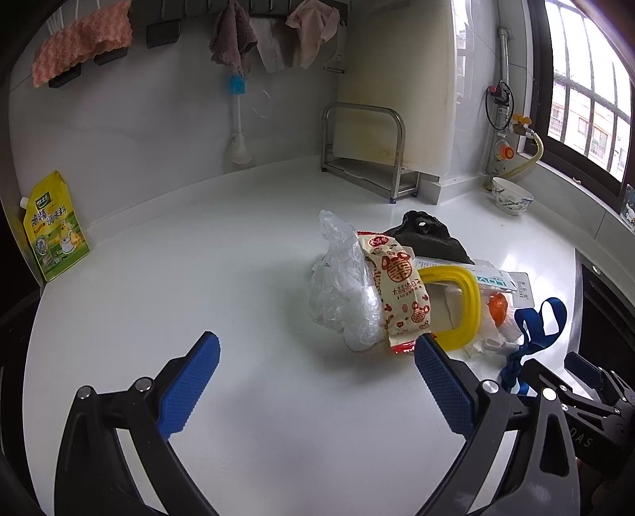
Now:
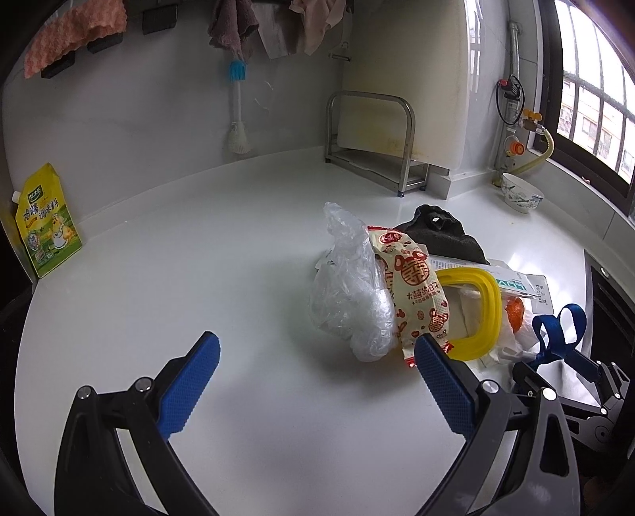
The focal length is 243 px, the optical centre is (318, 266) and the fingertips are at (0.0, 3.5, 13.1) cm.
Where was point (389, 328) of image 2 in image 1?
[377, 319]
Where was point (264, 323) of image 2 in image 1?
[266, 319]
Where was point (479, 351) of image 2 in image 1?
[462, 342]
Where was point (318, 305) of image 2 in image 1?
[314, 300]
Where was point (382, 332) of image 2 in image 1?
[370, 323]
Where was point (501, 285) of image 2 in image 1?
[482, 282]
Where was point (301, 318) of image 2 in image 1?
[299, 313]
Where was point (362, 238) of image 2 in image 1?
[352, 242]
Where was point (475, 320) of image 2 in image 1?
[459, 314]
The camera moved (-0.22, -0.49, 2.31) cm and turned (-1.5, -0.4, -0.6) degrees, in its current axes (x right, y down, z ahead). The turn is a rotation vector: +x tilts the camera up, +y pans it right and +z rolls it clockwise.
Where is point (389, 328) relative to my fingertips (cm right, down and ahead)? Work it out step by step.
Same point in image 1: (377, 319)
Lens distortion: small
Corrected for the turn = (377, 319) rotated by (1.5, 0.4, 0.6) degrees = (378, 313)
Parallax in y = 313 - 328 = -15 px
Pixels from centre = 313 - 266 = 47 px
Depth = (focal length * move down - pixels from centre * move ahead) / parallax = (243 * (-0.49) - 47 * 2.31) / (-15) = (-119.07 - 108.57) / (-15) = -227.64 / (-15) = 15.2 cm
Right of the camera: about 4.7 cm
Down from the camera: about 4.1 cm
From the fingertips = (right, down, depth) - fingertips = (4.7, 4.1, 15.2) - (0.0, 3.5, 13.1) = (4.7, 0.6, 2.1) cm
Would the fingertips close on that exact spot? no
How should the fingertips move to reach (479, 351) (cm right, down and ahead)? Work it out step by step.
Same point in image 1: (462, 342)
Lens distortion: too large to triangulate
Depth by eye: about 14.5 cm
Right of the camera: about 12.1 cm
Down from the camera: about 6.4 cm
From the fingertips = (right, down, depth) - fingertips = (12.1, 6.4, 14.5) - (0.0, 3.5, 13.1) = (12.1, 2.9, 1.4) cm
Would the fingertips close on that exact spot? no
